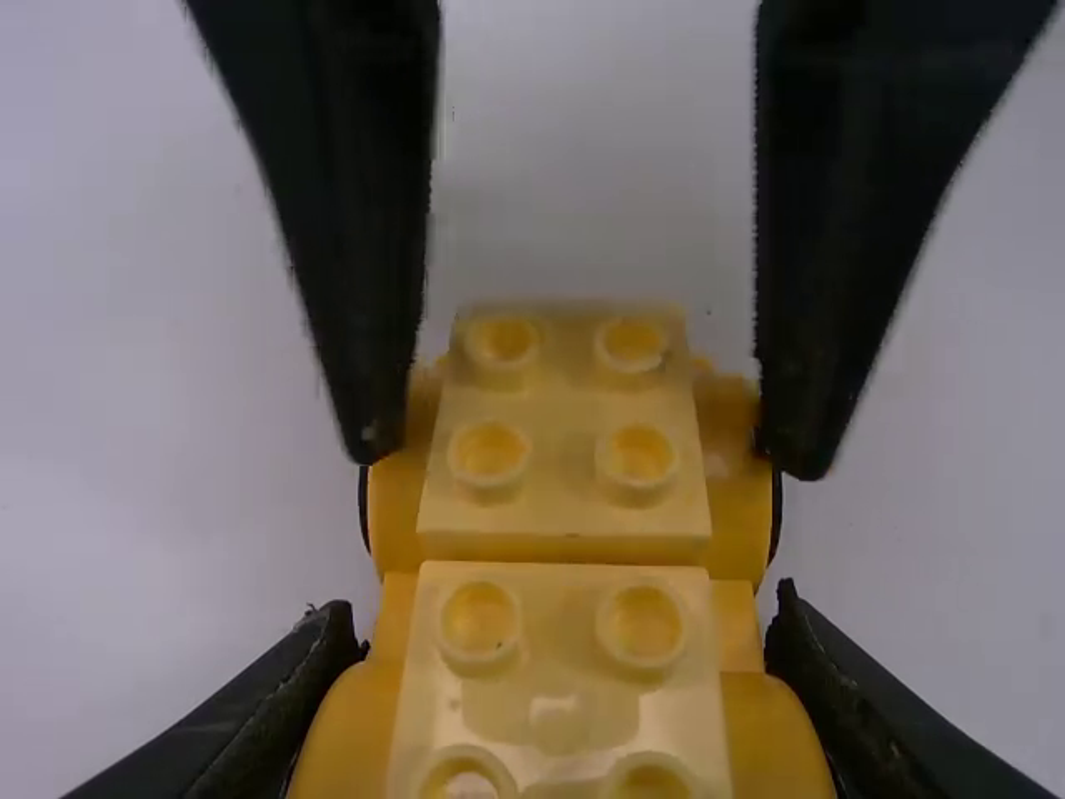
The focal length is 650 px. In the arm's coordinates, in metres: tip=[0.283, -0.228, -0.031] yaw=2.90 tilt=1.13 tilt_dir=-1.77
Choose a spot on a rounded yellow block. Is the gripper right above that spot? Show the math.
Rounded yellow block: pixel (558, 721)
Going straight down, the gripper lands at: (550, 641)
Error right in the picture ≈ 0.004 m
Error up in the picture ≈ -0.017 m
Picture right, in the arm's axes = (cos(yaw), sin(yaw)) = (cos(2.90), sin(2.90)) = (-0.971, 0.239)
Picture up, in the arm's axes = (-sin(yaw), cos(yaw)) = (-0.239, -0.971)
Move = error right · picture right + error up · picture up = 0.004 · (-0.971, 0.239) + (-0.017) · (-0.239, -0.971) = (0.000, 0.017) m
Target = tip + move = (0.283, -0.228) + (0.000, 0.017) = (0.283, -0.211) m
Length of the move = √(0.000² + 0.017²) = 0.017 m
Lined up (within 0.02 m)? 0.017 < 0.02, so yes
